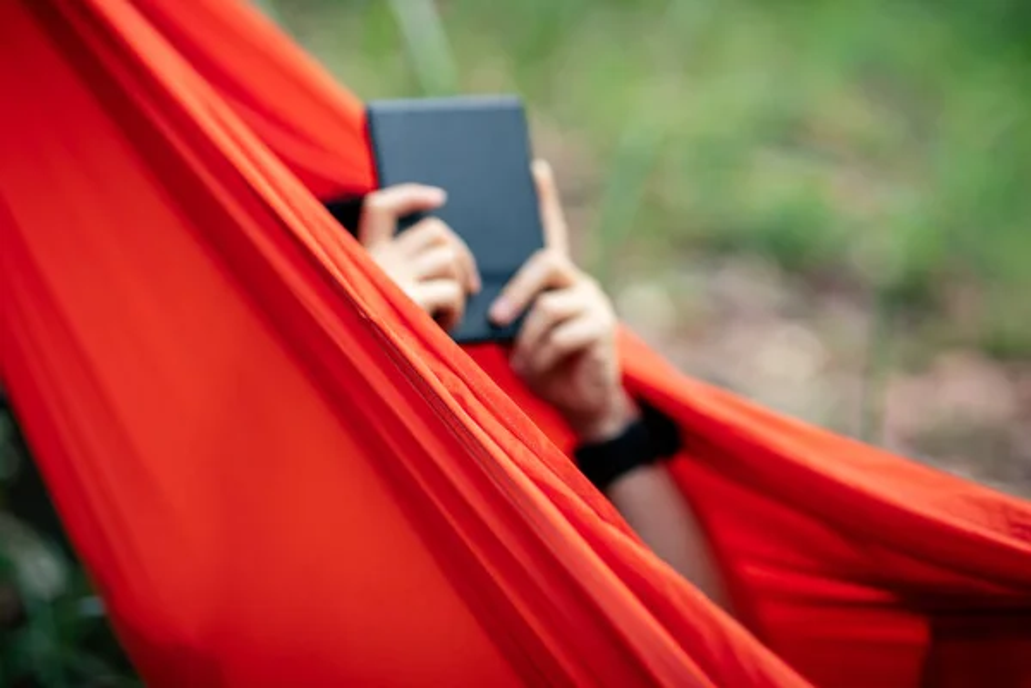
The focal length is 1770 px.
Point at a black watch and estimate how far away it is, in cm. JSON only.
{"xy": [629, 448], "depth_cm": 111.3}
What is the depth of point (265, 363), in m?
0.964
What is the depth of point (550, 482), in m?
0.891
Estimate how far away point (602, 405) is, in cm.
110.6
